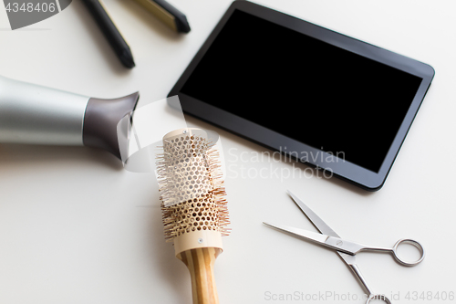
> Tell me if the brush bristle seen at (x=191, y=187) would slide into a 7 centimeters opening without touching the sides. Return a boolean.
True
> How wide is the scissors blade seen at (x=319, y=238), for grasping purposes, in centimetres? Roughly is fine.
1 centimeter.
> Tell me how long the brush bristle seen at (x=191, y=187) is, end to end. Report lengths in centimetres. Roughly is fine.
8 centimeters.
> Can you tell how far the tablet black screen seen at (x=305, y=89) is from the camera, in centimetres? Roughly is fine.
55 centimeters.
